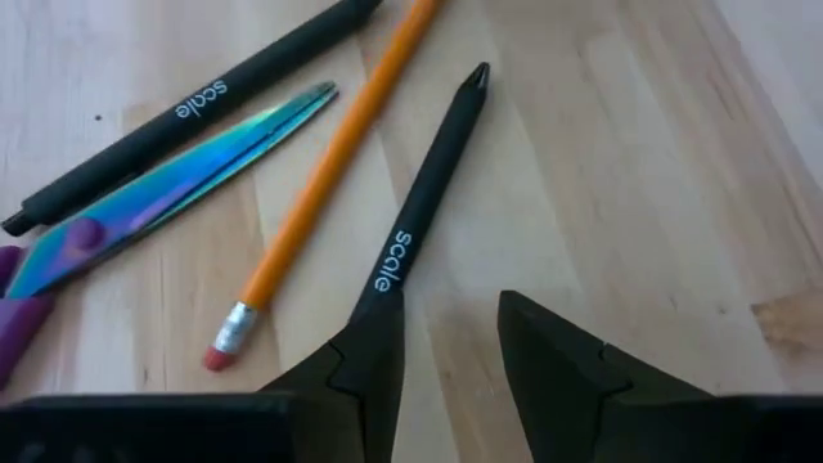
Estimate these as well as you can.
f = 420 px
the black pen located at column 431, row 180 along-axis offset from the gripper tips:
26 mm
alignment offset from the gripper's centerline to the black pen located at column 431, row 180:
5 mm left, then 28 mm up
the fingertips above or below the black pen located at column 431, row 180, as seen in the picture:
below
